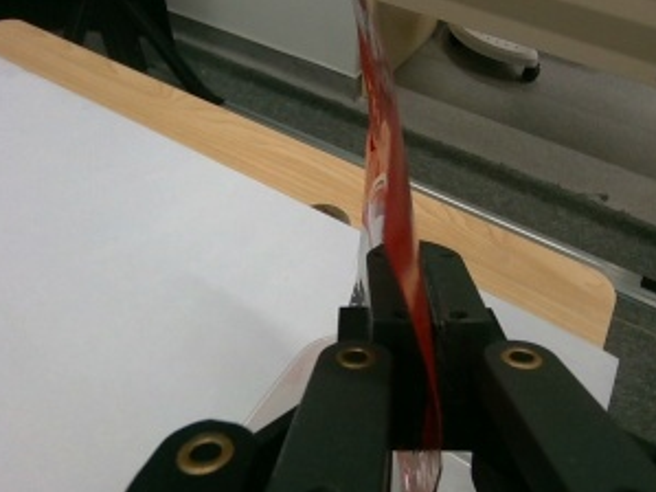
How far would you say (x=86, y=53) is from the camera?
608 mm

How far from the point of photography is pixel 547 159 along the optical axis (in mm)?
1391

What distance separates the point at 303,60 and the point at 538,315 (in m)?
1.451

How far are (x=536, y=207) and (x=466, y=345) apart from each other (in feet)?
4.327

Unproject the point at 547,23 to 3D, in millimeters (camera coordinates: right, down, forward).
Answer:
(537, -546, 1124)

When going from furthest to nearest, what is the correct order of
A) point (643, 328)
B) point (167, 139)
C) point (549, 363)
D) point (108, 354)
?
1. point (643, 328)
2. point (167, 139)
3. point (108, 354)
4. point (549, 363)

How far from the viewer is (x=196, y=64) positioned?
1746 mm

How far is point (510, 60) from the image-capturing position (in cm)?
163.2

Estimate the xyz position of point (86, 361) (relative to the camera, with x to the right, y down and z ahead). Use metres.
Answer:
(-0.154, 0.074, 0.318)

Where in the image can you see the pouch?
(393, 222)

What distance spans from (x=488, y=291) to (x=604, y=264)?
0.939 meters

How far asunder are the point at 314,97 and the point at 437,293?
161.7 centimetres

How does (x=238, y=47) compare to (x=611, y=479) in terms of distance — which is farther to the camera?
(x=238, y=47)

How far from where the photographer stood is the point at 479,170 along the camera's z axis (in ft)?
4.478

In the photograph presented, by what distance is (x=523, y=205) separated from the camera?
1274 mm

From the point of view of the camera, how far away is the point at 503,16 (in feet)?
3.860

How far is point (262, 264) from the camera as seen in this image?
14.54 inches

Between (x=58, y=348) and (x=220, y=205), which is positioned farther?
(x=220, y=205)
